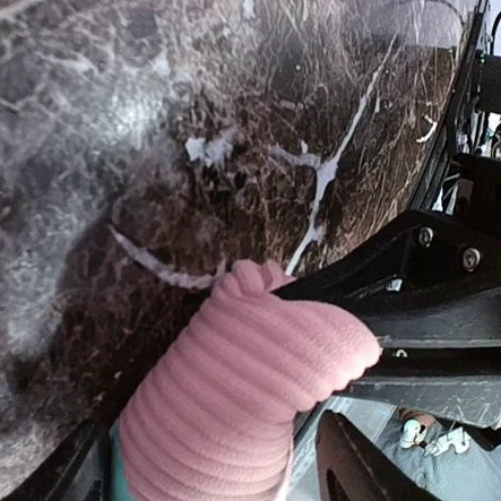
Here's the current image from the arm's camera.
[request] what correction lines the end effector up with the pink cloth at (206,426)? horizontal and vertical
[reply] Just 0.2 centimeters left and 2.4 centimeters up.
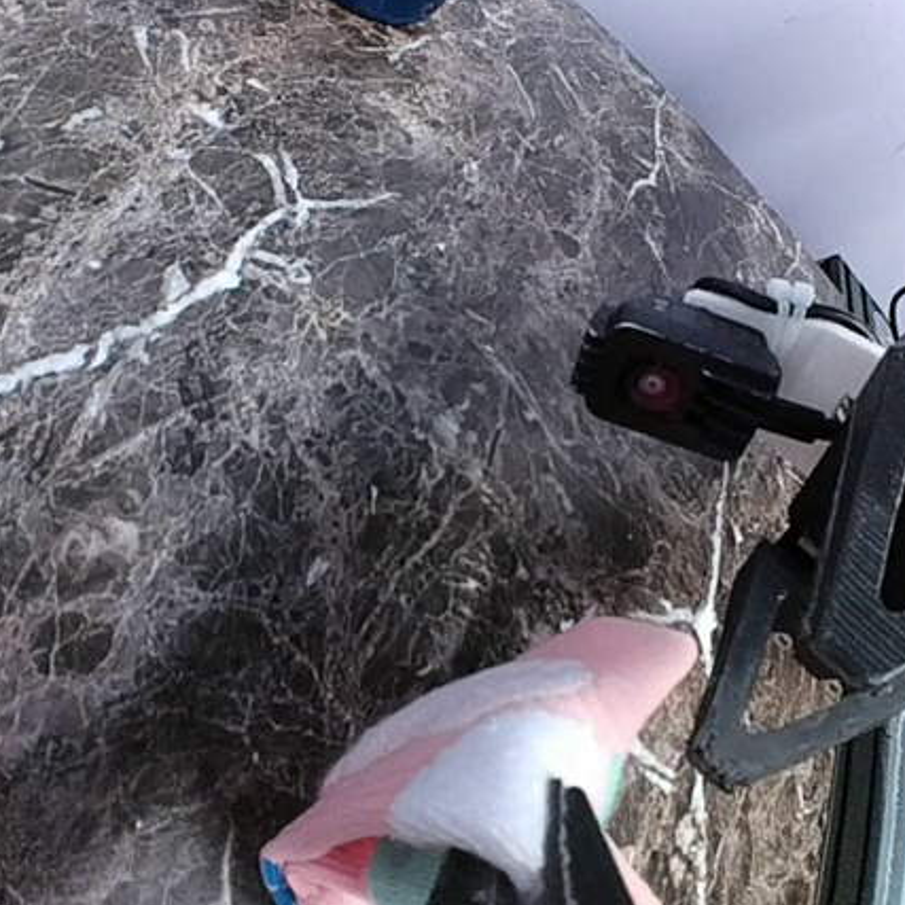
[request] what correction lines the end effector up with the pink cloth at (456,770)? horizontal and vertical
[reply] Just 0.9 centimeters left and 1.3 centimeters up.
